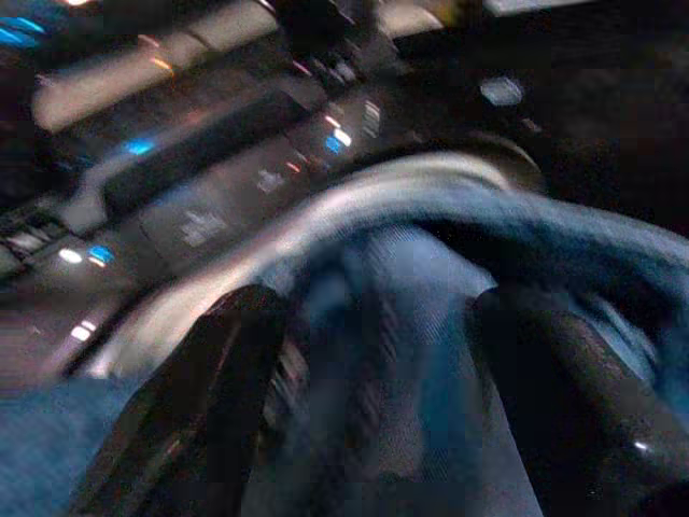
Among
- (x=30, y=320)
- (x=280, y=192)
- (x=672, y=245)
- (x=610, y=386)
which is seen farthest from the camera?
(x=280, y=192)

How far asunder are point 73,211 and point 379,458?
1.246 ft

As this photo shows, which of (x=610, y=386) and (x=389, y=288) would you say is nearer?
(x=610, y=386)

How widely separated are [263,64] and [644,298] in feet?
1.361

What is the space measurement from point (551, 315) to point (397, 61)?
452 mm

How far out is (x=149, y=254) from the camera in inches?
16.17

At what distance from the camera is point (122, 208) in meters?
0.397

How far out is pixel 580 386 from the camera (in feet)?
0.208

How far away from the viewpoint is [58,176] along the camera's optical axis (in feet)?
1.222

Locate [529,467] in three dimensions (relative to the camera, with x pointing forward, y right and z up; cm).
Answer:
(7.7, 3.2, -3.7)

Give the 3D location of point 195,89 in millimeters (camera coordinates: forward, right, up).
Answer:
(414, -145, 159)

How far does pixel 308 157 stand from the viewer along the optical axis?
466mm

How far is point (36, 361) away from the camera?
307 mm

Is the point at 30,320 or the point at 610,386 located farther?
the point at 30,320

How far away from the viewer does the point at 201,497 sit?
0.204 feet

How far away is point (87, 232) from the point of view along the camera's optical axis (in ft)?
1.256

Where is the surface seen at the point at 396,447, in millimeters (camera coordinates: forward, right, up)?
(100, 11, -43)

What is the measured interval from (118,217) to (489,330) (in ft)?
1.279

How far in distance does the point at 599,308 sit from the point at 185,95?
1.347 ft

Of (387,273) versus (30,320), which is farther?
(30,320)

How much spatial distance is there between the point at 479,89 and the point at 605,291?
14.27 inches

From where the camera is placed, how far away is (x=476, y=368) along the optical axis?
0.099 m

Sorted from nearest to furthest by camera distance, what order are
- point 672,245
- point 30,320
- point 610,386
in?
point 610,386 → point 672,245 → point 30,320
